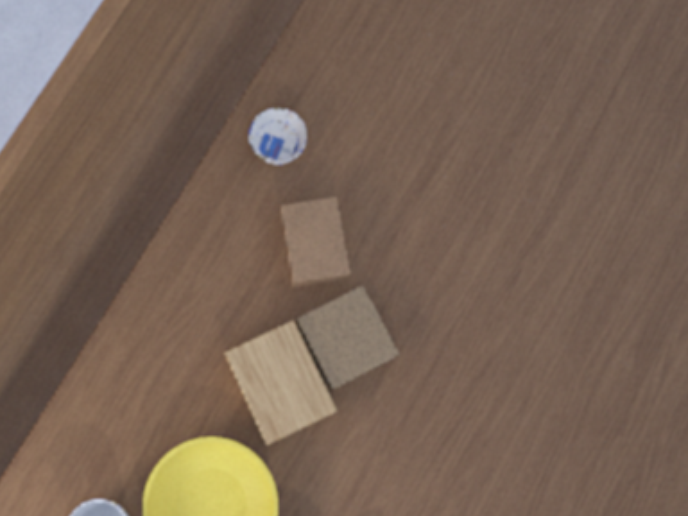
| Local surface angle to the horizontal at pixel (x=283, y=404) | 0° |
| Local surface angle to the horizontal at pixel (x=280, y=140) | 0° |
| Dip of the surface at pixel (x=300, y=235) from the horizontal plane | 0° |
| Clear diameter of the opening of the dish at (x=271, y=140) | 0.06 m |
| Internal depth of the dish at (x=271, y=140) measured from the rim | 0.02 m |
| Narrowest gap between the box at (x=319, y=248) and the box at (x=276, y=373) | 0.04 m |
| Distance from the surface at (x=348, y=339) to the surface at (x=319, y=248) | 0.10 m |
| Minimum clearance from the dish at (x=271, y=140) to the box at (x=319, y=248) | 0.05 m |
